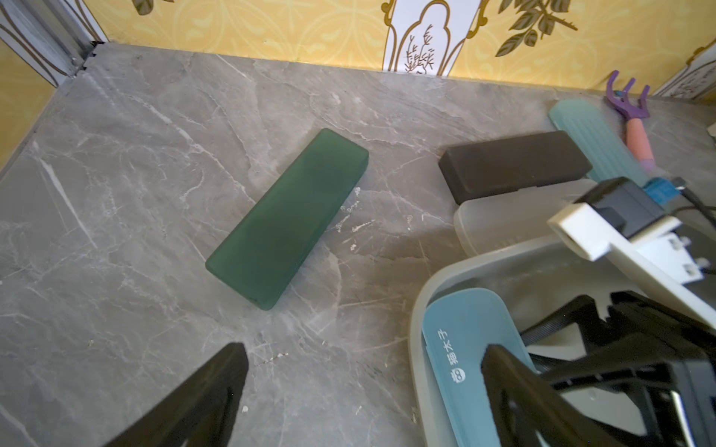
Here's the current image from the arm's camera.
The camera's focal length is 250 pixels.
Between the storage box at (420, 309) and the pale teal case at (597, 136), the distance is 40.7cm.
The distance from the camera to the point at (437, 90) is 40.6cm.
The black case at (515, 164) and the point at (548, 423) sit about 31.2cm from each other.
